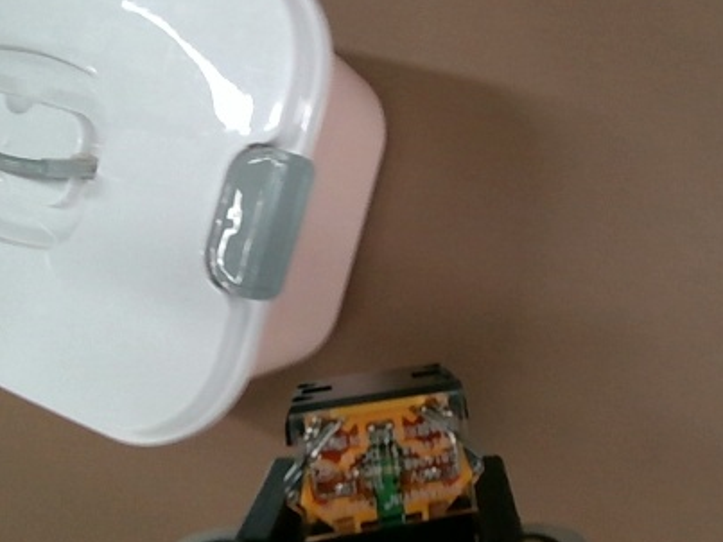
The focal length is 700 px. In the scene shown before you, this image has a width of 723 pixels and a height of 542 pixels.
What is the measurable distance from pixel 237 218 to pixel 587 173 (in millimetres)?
208

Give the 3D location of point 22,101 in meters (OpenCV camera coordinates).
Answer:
(-0.173, -0.087, 0.370)

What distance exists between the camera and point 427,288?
0.433 metres

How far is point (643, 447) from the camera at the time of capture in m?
0.377

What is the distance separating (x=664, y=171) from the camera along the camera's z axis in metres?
0.375

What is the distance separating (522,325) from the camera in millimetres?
408

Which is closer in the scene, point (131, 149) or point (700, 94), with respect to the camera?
point (131, 149)

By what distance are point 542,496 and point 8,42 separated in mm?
382

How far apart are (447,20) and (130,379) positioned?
0.282 m

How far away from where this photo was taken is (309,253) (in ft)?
1.193

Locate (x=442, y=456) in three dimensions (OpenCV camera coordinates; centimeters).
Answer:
(1.6, 3.6, 13.6)

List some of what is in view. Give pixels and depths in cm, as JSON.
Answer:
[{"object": "white lidded box", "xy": [70, 164], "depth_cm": 34.5}, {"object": "orange switch", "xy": [386, 463], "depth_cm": 13.6}]

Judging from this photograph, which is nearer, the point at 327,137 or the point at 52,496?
the point at 327,137

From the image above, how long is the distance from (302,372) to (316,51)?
0.234m

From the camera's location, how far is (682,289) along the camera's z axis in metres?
0.370

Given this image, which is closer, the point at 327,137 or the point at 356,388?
the point at 356,388

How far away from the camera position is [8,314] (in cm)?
36.6

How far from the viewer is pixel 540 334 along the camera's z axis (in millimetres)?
403
